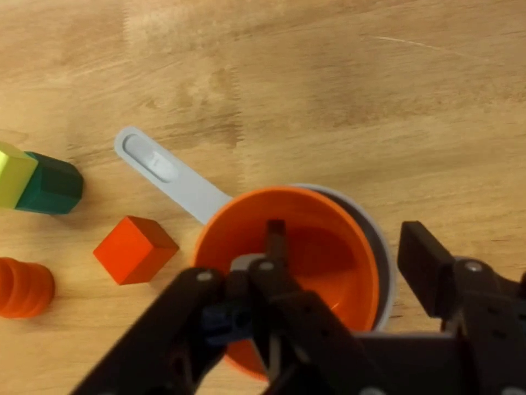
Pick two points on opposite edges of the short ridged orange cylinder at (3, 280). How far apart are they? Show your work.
True span ≈ 3.6 cm
Edges: (0, 316), (6, 258)
Span in the image = √((6 - 0)² + (316 - 258)²) = 58 px
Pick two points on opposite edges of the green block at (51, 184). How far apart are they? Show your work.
True span ≈ 3.7 cm
Edges: (46, 213), (56, 159)
Span in the image = √((56 - 46)² + (213 - 159)²) = 55 px
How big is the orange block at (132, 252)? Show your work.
True span ≈ 4.4 cm
Edges: (110, 275), (160, 225)
Span in the image = √((160 - 110)² + (275 - 225)²) = 71 px
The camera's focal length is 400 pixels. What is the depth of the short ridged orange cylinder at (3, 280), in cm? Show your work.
Distance from the camera = focal length × true span / span in the image = 400 × 3.6 / 58 = 24.8 cm
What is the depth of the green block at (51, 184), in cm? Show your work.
Distance from the camera = focal length × true span / span in the image = 400 × 3.7 / 55 = 26.9 cm
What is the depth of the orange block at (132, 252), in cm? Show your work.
Distance from the camera = focal length × true span / span in the image = 400 × 4.4 / 71 = 24.8 cm
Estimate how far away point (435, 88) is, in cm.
24.4
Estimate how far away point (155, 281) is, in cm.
26.6
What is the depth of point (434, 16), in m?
0.250
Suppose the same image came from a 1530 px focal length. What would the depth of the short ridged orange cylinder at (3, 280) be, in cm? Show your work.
Distance from the camera = focal length × true span / span in the image = 1530 × 3.6 / 58 = 95.0 cm
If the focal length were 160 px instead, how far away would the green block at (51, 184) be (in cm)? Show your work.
Distance from the camera = focal length × true span / span in the image = 160 × 3.7 / 55 = 10.8 cm
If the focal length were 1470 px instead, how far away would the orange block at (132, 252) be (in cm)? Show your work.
Distance from the camera = focal length × true span / span in the image = 1470 × 4.4 / 71 = 91.1 cm
